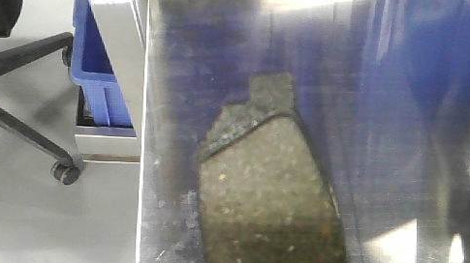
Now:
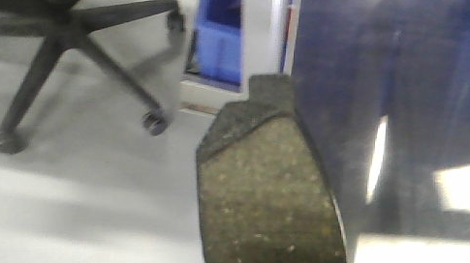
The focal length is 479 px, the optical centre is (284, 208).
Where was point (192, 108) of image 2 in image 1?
[95, 159]
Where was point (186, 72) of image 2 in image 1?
[79, 122]
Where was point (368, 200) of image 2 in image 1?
out of view
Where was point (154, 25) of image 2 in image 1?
[52, 63]
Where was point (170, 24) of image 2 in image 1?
[66, 61]
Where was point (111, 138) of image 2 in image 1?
[21, 196]
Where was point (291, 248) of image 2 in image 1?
moved
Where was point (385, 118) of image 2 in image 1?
hidden
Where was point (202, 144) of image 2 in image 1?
moved
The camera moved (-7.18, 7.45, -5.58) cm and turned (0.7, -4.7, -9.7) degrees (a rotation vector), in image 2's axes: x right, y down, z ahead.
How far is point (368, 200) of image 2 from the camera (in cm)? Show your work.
Same point in image 1: out of view, so can't triangulate
Depth: about 43.9 cm
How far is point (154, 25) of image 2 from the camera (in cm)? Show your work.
Same point in image 1: (52, 63)
Lens distortion: small
Without the rotation = (52, 63) rotated by (-0.7, 4.7, 9.7) degrees = (125, 42)
Shift in x = 125 - 154 = -29 px
Pixels from centre = 125 - 284 = -159 px
Depth = (focal length * move right - pixels from centre * move ahead) / shift = (479 * (-7.18) - (-159) * (-5.58)) / (-29) = (-3439.22 - 887.22) / (-29) = -4326.44 / (-29) = 149.2 cm
